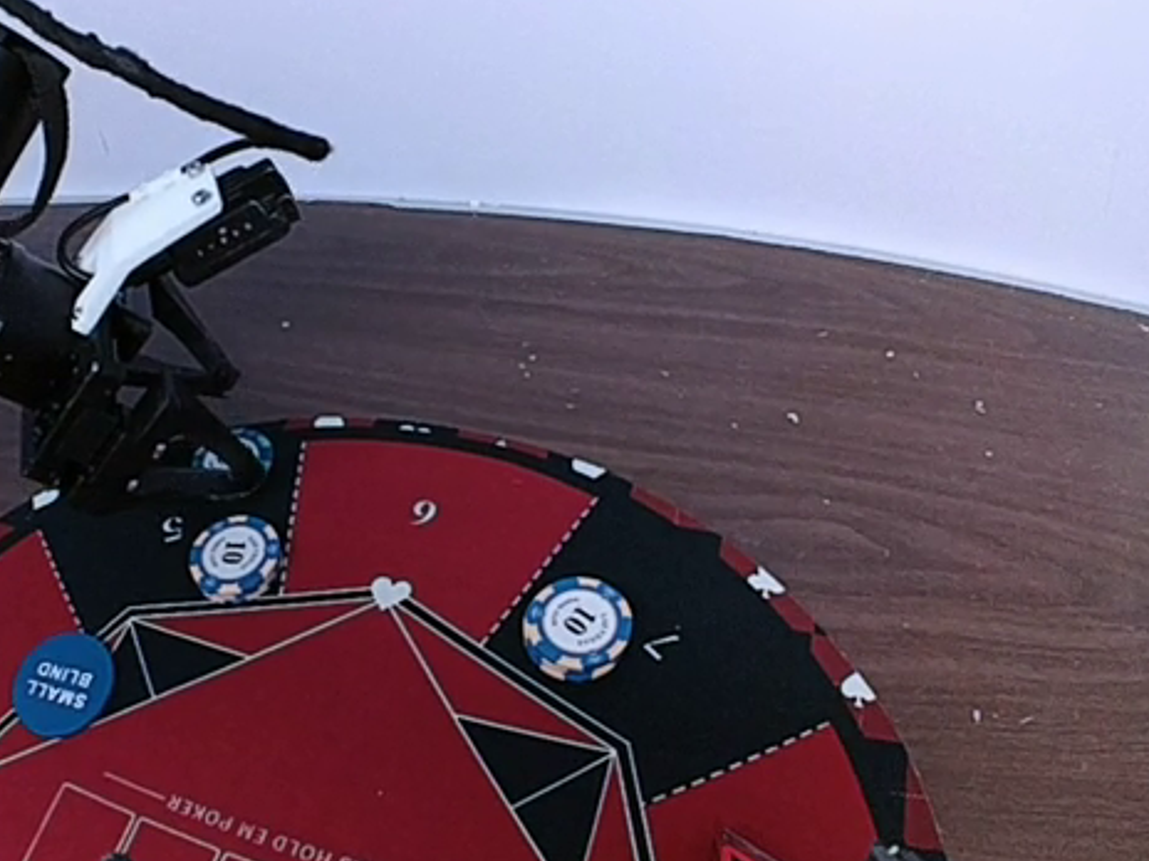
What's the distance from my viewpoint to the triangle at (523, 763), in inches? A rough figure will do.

approx. 11 in

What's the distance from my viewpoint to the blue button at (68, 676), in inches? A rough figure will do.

approx. 12 in

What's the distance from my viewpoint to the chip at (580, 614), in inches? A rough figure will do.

approx. 12 in

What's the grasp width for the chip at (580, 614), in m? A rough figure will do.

approx. 0.04 m

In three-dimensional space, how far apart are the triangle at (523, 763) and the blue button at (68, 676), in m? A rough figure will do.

approx. 0.19 m

